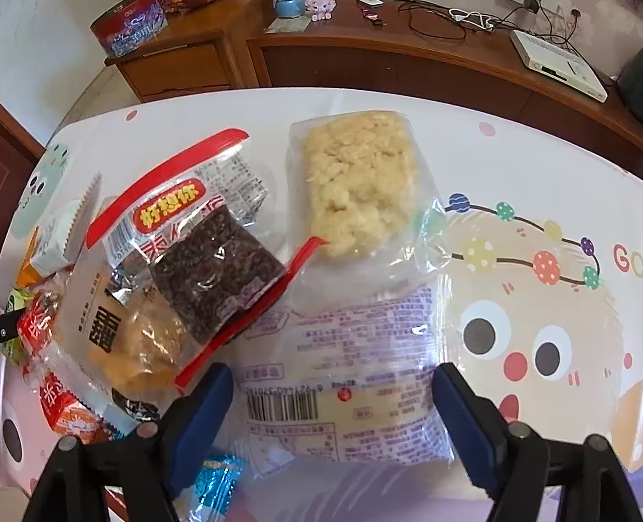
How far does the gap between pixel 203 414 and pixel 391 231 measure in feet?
0.336

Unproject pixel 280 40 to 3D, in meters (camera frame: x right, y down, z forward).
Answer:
(-0.131, -0.679, 0.761)

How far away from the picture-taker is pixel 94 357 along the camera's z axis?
0.348 feet

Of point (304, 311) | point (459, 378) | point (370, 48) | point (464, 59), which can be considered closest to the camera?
point (459, 378)

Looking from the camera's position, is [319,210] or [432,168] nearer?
[319,210]

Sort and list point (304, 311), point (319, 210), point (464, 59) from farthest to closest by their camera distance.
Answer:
point (464, 59)
point (319, 210)
point (304, 311)

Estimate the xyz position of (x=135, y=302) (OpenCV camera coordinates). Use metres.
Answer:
(-0.075, 0.015, 0.107)

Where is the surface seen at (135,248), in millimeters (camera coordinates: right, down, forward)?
(-70, -6, 100)

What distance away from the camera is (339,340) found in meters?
0.106

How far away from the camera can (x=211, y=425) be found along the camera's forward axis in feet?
0.283

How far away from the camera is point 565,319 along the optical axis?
0.131m

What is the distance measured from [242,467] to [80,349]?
9.8 centimetres

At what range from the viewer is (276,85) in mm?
968

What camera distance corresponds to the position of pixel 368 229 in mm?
131

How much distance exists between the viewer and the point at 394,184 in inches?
5.26

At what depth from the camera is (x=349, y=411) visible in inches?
3.83

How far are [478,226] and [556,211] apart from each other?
0.213 ft

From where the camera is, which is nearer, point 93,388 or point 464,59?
point 93,388

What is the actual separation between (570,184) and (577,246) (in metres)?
0.050

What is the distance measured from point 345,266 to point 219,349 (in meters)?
0.062

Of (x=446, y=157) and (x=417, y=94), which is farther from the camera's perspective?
(x=417, y=94)

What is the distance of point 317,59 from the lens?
0.816 m

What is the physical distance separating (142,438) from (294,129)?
0.602 feet
